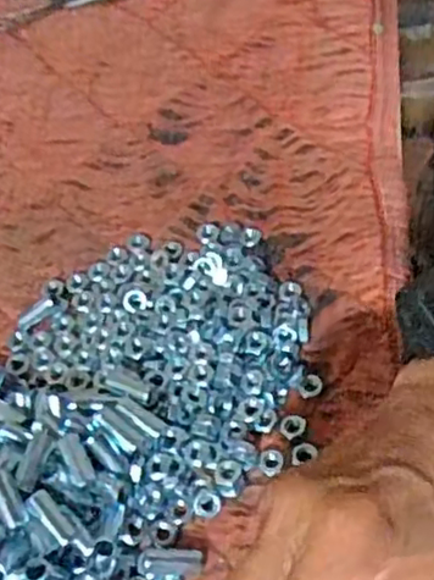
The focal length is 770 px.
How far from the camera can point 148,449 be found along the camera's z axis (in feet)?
1.51

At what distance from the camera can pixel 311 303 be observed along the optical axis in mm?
527

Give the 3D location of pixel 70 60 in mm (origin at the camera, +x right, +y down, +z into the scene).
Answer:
(-128, -199, 698)

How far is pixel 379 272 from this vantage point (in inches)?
20.70

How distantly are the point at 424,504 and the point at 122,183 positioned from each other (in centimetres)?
40.2

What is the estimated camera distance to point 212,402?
0.48 meters

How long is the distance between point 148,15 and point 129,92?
0.09 m

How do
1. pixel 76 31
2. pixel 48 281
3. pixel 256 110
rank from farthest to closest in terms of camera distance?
1. pixel 76 31
2. pixel 256 110
3. pixel 48 281

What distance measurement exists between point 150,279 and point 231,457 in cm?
15.0

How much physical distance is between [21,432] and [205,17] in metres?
0.42

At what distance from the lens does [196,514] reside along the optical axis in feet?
1.48

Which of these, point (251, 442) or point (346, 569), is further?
point (251, 442)

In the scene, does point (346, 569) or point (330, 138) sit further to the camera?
point (330, 138)

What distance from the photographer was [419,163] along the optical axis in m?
1.23

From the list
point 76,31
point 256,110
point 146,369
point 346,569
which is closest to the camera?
point 346,569

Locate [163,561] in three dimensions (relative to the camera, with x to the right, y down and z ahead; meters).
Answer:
(-0.030, 0.152, 0.428)

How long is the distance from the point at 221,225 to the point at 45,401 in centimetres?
19.0

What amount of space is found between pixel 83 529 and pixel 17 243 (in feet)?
0.80

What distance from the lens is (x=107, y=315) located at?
21.05 inches

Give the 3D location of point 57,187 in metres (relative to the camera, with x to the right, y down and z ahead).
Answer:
(-0.125, -0.080, 0.622)

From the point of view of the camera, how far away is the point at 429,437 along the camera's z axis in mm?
305

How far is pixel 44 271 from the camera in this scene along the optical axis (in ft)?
1.89
